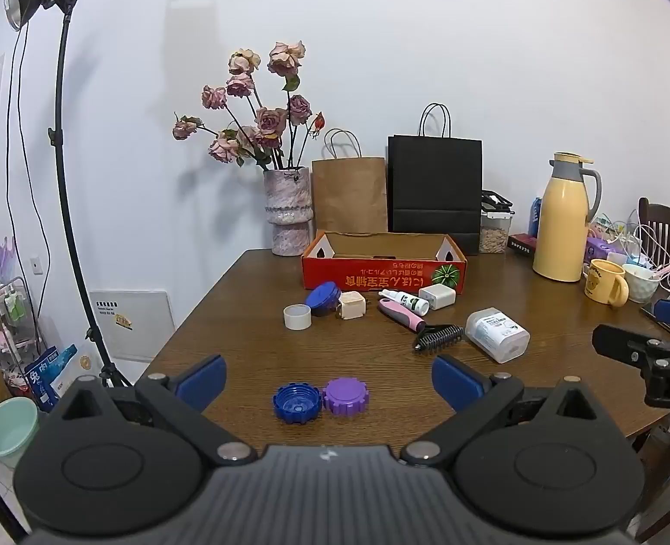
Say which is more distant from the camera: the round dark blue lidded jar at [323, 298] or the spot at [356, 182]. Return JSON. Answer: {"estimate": "spot at [356, 182]"}
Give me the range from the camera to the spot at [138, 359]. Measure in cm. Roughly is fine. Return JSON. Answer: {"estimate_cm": 115}
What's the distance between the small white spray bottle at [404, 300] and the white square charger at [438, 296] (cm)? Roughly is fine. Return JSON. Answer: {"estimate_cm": 6}
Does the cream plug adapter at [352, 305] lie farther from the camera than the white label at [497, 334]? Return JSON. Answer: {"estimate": true}
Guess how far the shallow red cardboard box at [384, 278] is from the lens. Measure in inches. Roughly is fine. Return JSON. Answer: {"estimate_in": 24}
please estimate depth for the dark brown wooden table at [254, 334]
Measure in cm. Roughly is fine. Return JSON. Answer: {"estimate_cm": 49}
